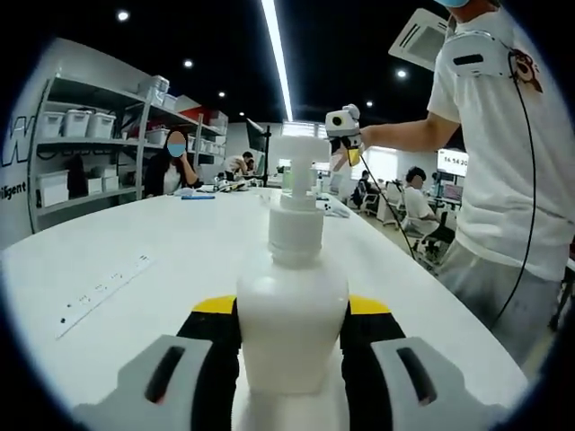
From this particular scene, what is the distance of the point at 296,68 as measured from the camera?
2.77 meters

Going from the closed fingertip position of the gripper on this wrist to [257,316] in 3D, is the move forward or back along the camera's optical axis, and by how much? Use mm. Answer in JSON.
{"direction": "back", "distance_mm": 40}

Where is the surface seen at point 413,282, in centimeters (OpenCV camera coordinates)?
(25.0, 13.5, 31.5)

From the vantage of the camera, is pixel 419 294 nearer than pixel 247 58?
Yes

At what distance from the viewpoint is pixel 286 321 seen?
0.08 metres

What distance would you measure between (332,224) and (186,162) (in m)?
1.32

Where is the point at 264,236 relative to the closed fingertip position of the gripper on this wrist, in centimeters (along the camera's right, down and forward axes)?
(-7.3, 0.6, 40.7)

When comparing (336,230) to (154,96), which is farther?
(154,96)

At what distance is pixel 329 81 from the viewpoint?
10.412 feet

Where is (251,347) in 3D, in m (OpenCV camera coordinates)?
(-0.024, 0.078, 0.092)

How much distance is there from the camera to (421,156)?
554.1 cm

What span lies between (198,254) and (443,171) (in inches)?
119.48

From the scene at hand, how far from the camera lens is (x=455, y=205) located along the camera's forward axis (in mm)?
1977

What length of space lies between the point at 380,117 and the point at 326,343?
600.2 cm

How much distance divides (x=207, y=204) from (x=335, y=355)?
0.89 m

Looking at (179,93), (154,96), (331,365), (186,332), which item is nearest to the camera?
(186,332)

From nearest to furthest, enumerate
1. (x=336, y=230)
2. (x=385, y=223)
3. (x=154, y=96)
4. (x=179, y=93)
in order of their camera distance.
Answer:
(x=336, y=230)
(x=154, y=96)
(x=179, y=93)
(x=385, y=223)

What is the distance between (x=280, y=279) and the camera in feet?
0.29

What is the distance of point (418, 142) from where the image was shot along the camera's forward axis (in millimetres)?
419

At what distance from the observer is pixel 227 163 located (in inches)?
162.20

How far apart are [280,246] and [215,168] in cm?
268.7

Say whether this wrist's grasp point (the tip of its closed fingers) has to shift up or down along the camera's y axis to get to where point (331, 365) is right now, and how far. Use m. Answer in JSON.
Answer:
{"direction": "down", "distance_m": 0.106}

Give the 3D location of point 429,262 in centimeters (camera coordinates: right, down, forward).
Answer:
(172.1, 58.0, 187.8)

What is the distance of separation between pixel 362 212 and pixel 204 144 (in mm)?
4278

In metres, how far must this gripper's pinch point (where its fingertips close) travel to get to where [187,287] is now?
0.21

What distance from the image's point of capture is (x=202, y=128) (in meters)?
3.24

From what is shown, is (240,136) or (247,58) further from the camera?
(240,136)
